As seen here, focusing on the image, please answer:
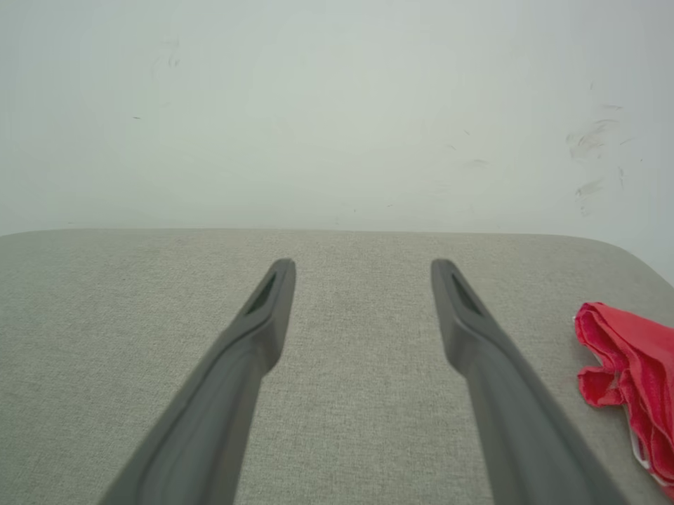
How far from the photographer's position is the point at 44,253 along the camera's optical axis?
0.530 meters

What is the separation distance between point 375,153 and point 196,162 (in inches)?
14.08

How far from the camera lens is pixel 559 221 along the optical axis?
63.7cm

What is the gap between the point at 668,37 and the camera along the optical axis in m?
0.465

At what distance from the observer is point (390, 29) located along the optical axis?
53.9cm

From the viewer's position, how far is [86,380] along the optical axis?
301mm

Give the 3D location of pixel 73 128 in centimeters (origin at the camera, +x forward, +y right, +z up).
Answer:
(71.5, -54.0, 25.6)

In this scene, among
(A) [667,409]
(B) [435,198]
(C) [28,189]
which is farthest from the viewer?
(C) [28,189]

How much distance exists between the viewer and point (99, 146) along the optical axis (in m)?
0.724

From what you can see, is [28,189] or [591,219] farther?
[28,189]

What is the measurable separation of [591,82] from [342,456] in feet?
2.146

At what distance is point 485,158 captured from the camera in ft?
1.987

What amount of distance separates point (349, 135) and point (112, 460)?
1.830 feet

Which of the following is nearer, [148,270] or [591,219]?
[148,270]

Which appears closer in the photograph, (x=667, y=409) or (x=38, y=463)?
(x=667, y=409)

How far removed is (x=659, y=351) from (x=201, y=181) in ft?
2.426

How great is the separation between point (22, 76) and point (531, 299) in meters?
0.982

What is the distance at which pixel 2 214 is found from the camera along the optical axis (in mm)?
869

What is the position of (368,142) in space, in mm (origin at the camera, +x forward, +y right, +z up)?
(627, 58, 205)

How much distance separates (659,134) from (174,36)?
85.6 centimetres

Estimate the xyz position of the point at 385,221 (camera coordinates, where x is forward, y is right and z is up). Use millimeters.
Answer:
(696, 99, 63)

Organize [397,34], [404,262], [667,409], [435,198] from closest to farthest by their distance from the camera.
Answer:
1. [667,409]
2. [404,262]
3. [397,34]
4. [435,198]

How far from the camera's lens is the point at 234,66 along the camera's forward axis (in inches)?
23.77
